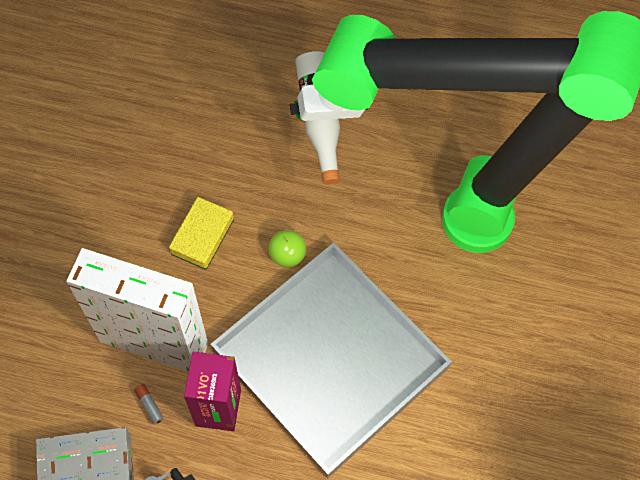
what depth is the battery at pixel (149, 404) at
About 1.78 metres.
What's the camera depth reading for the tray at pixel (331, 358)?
About 1.84 metres.
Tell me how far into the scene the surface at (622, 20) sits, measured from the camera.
About 1.39 metres.
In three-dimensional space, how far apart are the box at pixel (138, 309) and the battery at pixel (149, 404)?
About 0.26 metres.
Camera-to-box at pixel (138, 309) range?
About 1.59 metres.
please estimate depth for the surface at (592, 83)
About 1.37 metres.
